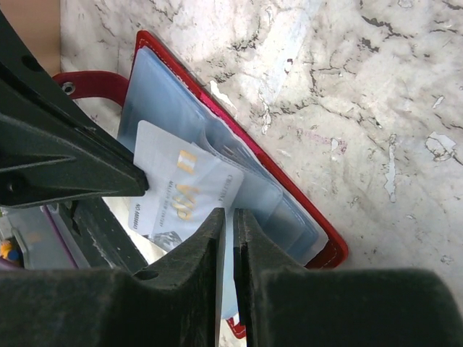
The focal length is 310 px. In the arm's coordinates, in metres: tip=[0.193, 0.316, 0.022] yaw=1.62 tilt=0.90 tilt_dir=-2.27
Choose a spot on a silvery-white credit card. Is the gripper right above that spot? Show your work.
Silvery-white credit card: pixel (193, 181)
Spot straight below the gripper: (250, 205)
Offset right in the image ≈ -0.019 m
Offset up in the image ≈ 0.014 m
Image right, in the arm's axes = (cos(yaw), sin(yaw)) = (cos(1.62), sin(1.62)) = (-0.049, 0.999)
Image up, in the arm's axes = (-sin(yaw), cos(yaw)) = (-0.999, -0.049)
Move = offset right · image right + offset up · image up = -0.019 · (-0.049, 0.999) + 0.014 · (-0.999, -0.049) = (-0.013, -0.020) m
Goal = tip + move = (0.193, 0.316) + (-0.013, -0.020) = (0.180, 0.296) m
Length of the move = √((-0.013)² + (-0.020)²) = 0.024 m
Lined up (within 0.02 m)? 0.024 ≥ 0.02, so no
